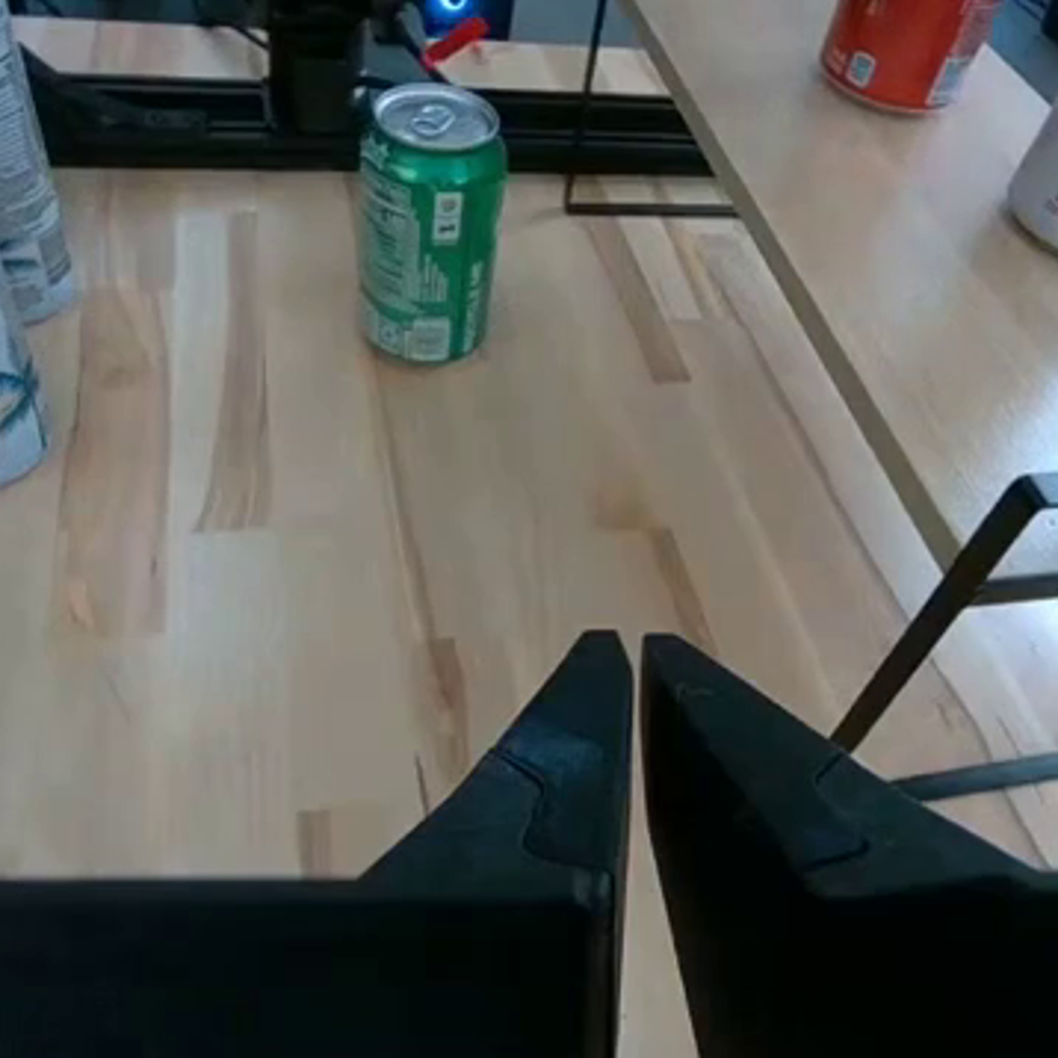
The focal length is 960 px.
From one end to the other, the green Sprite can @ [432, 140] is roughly 127 mm.
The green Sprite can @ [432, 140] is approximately 61 mm in width.
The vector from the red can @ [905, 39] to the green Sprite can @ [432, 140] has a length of 209 mm.
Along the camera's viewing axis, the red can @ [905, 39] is 413 mm out.
